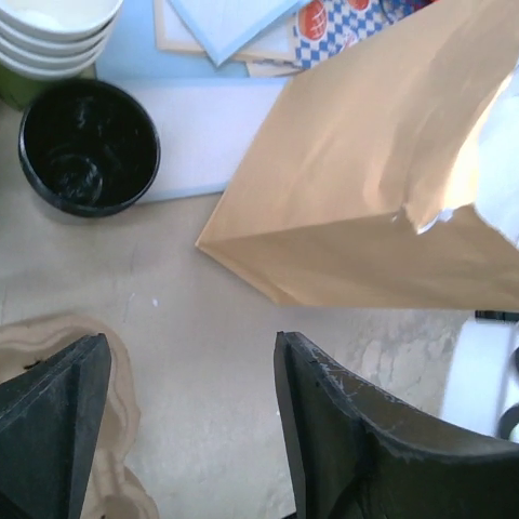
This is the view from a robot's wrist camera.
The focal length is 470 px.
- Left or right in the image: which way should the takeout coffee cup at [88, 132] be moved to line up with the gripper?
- Right
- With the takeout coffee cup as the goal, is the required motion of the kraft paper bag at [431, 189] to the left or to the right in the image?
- Left
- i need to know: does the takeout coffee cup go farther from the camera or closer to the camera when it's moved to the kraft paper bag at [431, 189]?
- Closer
